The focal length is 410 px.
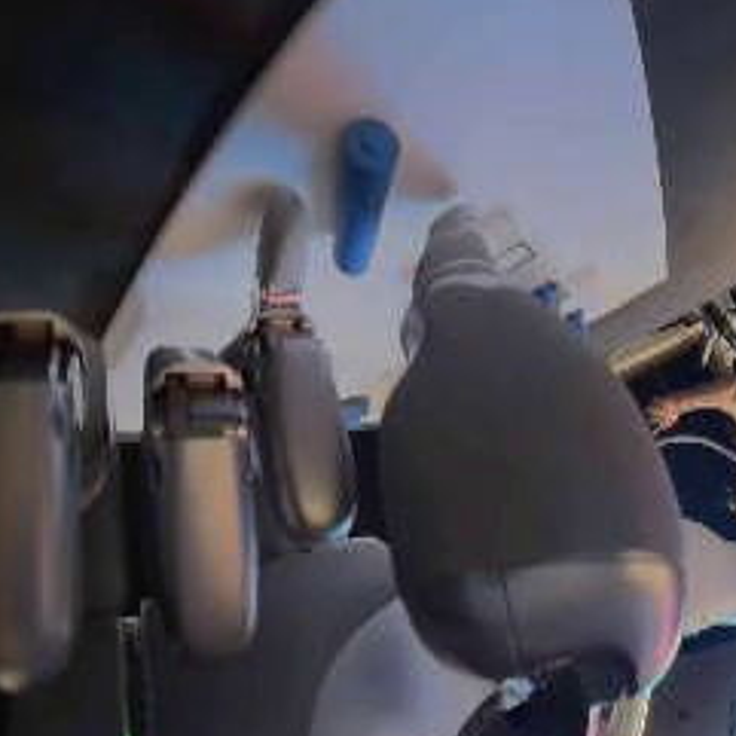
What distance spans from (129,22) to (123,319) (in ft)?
0.36

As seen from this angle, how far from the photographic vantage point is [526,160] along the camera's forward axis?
0.13 m

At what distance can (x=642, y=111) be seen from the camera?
0.12 meters

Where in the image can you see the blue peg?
(361, 187)

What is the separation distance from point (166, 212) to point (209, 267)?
27 mm

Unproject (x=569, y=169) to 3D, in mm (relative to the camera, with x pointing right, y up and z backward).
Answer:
(79, 60, -140)

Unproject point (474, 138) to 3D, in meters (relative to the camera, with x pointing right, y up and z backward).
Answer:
(0.034, 0.056, -0.115)

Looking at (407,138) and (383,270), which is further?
(383,270)

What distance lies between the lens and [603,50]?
0.09 meters

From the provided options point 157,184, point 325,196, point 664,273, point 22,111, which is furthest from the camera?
point 664,273

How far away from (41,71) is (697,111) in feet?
0.73

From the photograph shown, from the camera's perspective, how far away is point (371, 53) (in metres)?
0.08

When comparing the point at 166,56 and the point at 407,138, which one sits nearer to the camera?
the point at 166,56

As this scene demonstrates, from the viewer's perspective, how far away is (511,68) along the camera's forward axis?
0.09 metres

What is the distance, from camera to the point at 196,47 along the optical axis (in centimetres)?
7.2

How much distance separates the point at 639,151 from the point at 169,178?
6.96 inches

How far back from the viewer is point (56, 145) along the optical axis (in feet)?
0.26

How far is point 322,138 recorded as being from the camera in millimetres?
102
